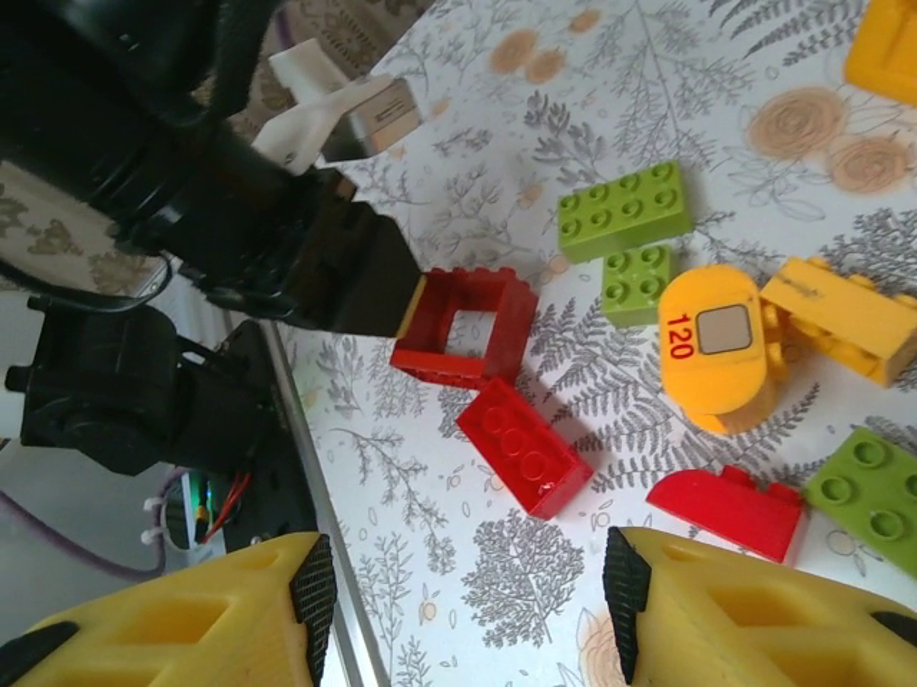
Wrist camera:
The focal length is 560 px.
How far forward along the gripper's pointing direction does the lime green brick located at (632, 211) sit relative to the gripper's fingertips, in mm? 204 mm ahead.
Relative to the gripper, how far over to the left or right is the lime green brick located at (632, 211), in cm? 8.3 cm right, roughly.
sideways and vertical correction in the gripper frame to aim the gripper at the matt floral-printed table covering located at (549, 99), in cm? It's 5.8 cm right and 6.2 cm up in the gripper's frame.
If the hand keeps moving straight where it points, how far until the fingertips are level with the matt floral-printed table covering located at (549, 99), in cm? Something like 32.7 cm.
